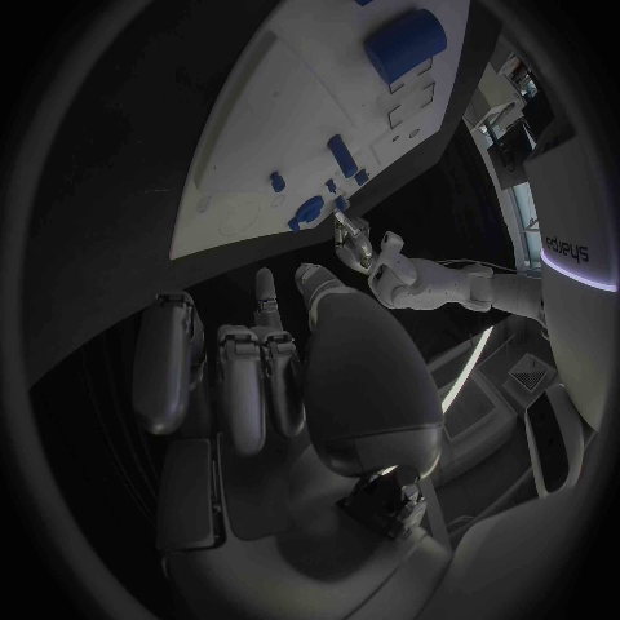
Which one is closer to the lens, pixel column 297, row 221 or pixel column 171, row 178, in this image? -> Pixel column 171, row 178.
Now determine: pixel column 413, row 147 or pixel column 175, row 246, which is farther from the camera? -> Pixel column 413, row 147.
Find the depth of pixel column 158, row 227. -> 13.1 cm.
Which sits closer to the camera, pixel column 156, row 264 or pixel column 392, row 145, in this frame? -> Pixel column 156, row 264.
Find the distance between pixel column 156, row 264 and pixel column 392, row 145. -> 39.0 cm.
